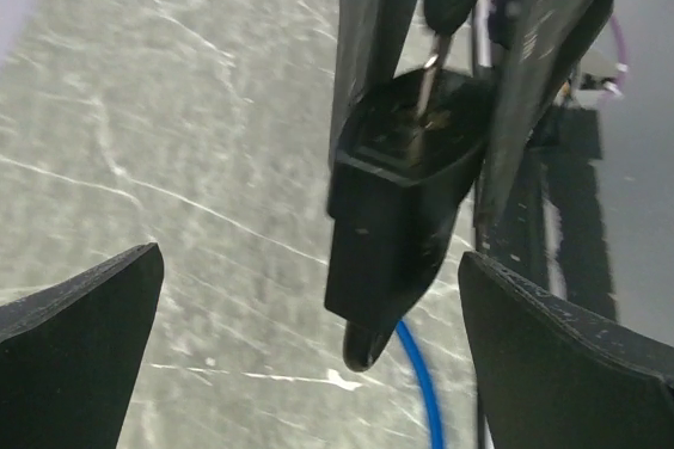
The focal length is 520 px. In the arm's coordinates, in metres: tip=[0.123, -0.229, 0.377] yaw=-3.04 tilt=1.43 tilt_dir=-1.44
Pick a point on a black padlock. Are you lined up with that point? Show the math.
Black padlock: pixel (411, 148)
Where the gripper would land if lowered vertically: (408, 429)
Error right in the picture ≈ 0.032 m
Error up in the picture ≈ 0.001 m
Picture right, in the arm's axes = (cos(yaw), sin(yaw)) = (cos(-3.04), sin(-3.04)) = (-0.995, -0.101)
Picture up, in the arm's axes = (-sin(yaw), cos(yaw)) = (0.101, -0.995)
Move = error right × picture right + error up × picture up = 0.032 × (-0.995, -0.101) + 0.001 × (0.101, -0.995) = (-0.032, -0.004) m
New position = tip + move = (0.123, -0.229) + (-0.032, -0.004) = (0.091, -0.233) m
Length of the move = √((-0.032)² + (-0.004)²) = 0.032 m
Lined up (within 0.02 m)? 0.032 ≥ 0.02, so no
